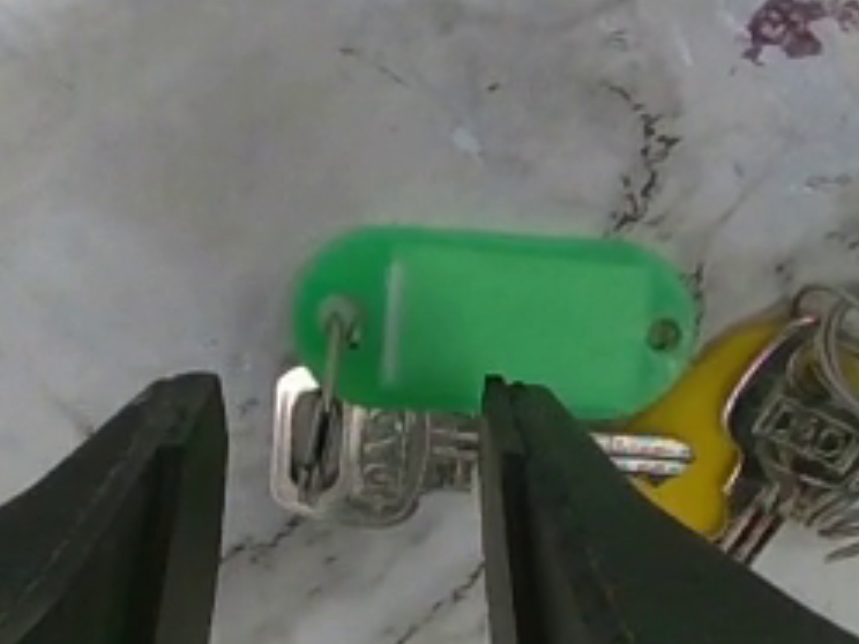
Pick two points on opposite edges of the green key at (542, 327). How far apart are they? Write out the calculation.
Actual span ≈ 4.9 cm
Endpoints: (295, 310), (695, 338)
Span in the image = sqrt((695 - 295)^2 + (338 - 310)^2) = 401 px
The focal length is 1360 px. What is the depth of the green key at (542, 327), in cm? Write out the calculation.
Distance = focal length * actual span / span in the image = 1360 * 4.9 / 401 = 16.6 cm
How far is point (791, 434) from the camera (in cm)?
17.4
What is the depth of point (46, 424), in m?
0.169
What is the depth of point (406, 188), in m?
0.162
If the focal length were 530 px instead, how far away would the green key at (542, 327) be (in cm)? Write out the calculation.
Distance = focal length * actual span / span in the image = 530 * 4.9 / 401 = 6.5 cm
